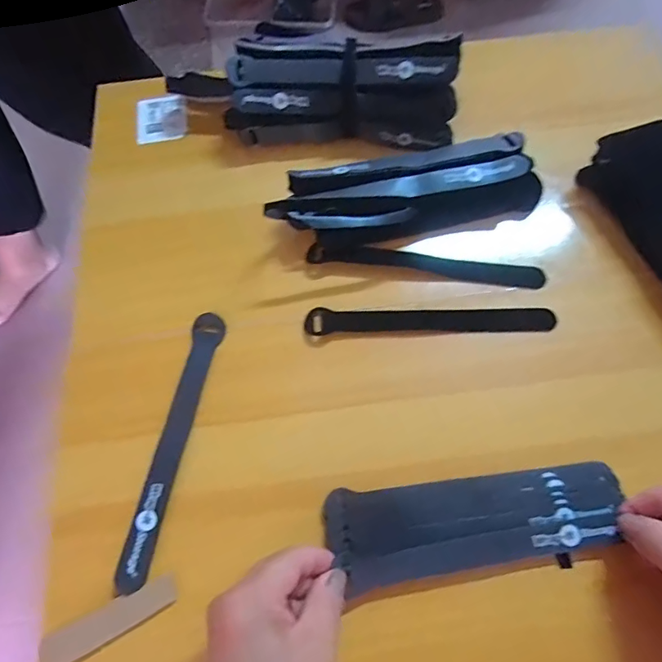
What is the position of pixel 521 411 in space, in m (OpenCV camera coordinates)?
(0.147, 0.062, 0.364)

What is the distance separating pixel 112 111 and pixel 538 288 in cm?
44.3

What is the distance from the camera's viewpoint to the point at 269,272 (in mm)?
403

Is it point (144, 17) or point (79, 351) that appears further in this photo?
point (144, 17)

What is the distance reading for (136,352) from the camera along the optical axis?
399 mm

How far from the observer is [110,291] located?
40.1 centimetres

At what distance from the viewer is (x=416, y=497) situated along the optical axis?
333 mm

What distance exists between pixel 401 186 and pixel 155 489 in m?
0.30

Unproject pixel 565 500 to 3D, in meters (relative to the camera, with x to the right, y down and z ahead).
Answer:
(0.158, 0.115, 0.321)

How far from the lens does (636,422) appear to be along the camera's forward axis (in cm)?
35.5

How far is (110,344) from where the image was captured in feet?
1.28

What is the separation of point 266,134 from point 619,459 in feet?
1.32

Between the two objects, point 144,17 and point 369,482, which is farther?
point 144,17

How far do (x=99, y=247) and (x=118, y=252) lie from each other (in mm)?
16

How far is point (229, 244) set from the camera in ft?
1.50

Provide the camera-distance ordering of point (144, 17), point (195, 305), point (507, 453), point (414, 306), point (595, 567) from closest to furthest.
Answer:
point (595, 567), point (507, 453), point (414, 306), point (195, 305), point (144, 17)

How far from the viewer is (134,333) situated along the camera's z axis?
402mm

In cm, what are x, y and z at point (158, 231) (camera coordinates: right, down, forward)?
(-15.7, -9.0, 43.0)

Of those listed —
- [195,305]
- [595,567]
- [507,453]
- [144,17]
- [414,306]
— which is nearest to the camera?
[595,567]

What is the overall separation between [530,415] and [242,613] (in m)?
0.25

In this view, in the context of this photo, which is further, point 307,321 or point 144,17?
point 144,17

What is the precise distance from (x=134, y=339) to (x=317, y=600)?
25.2cm

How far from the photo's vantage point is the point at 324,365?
0.37 m
